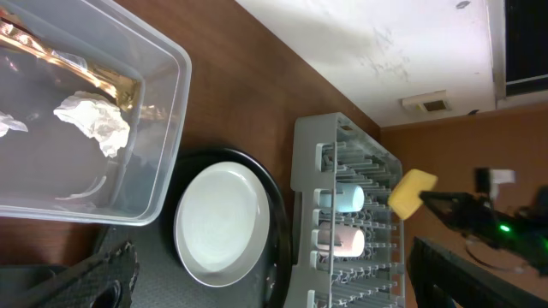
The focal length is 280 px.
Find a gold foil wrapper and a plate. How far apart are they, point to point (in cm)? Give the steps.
Gold foil wrapper: pixel (121, 86), depth: about 31.4 cm
Plate: pixel (223, 214), depth: about 44.8 cm
Difference across the image: about 19.7 cm
Depth difference = 44.8 - 31.4 = 13.4 cm
Straight-line distance = sqrt(difference across the image^2 + depth difference^2) = sqrt(19.7^2 + 13.4^2) = 23.8 cm
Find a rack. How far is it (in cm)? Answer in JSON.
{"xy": [343, 155], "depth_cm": 73.0}
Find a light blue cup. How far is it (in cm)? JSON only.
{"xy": [351, 197], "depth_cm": 59.4}
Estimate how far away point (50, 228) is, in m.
0.278
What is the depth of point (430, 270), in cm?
8.3
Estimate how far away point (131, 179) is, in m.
0.309
